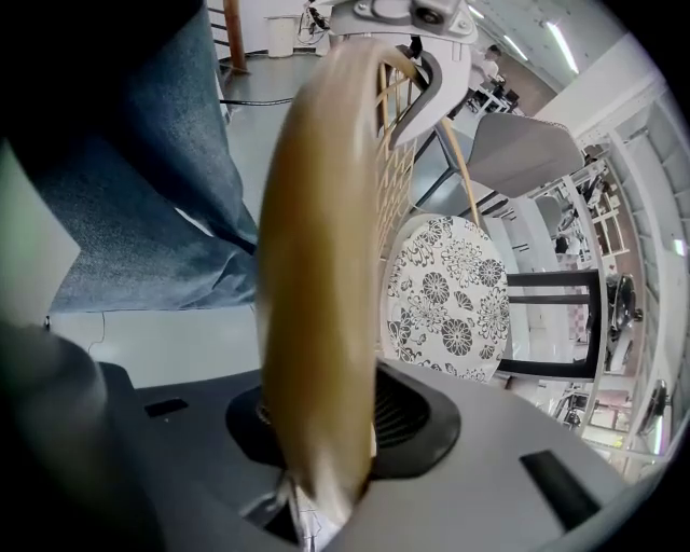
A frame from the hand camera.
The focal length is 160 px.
Tell me how far into the scene pixel (458, 362) sits, measured from the camera.
[A] 29 centimetres [B] 60 centimetres
A

Checking: how far is pixel (449, 237) from my camera right now?
[A] 35 centimetres [B] 68 centimetres
A

Work out how far pixel (403, 261) is from the camera's viewpoint.
[A] 31 centimetres [B] 16 centimetres
A

Which has the larger distance to the camera, pixel (443, 234) or pixel (394, 376)?
[A] pixel (443, 234) [B] pixel (394, 376)
A

Find the distance between pixel (428, 313) and the camera.
[A] 32 centimetres [B] 22 centimetres
A

Say the depth of pixel (482, 366).
[A] 46 centimetres [B] 19 centimetres [C] 12 centimetres [D] 30 centimetres
D

how far apart pixel (394, 376) and pixel (449, 237)
[A] 38 centimetres [B] 18 centimetres [C] 179 centimetres [D] 83 centimetres
A

